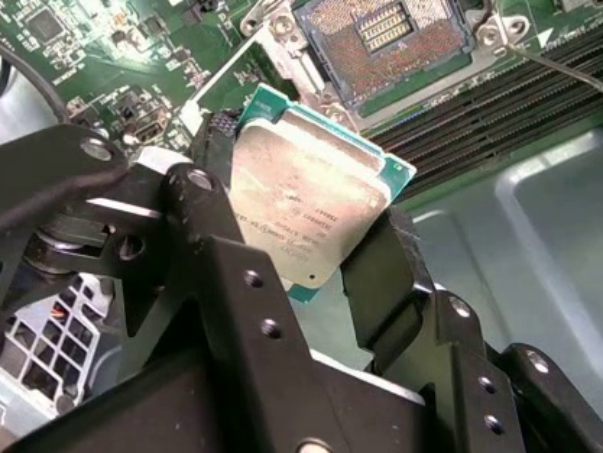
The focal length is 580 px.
Q: Which lies at the greater depth: the chip at (305,185) or the socket at (386,26)?
A: It's the socket.
Q: distance from camera to the surface at (544,151)?
A: Roughly 27.6 cm.
Q: How far from the chip at (305,185) is the socket at (386,26)?
A: Estimated: 11.5 cm.
Q: Find the depth of the surface at (372,26).
A: Roughly 23.4 cm.
Q: how far away is the surface at (62,449) from the camera in this shot
A: Estimated at 5.9 cm.
Q: I'm wondering how far the surface at (221,280) is from the surface at (62,449).
A: I get 3.4 cm.
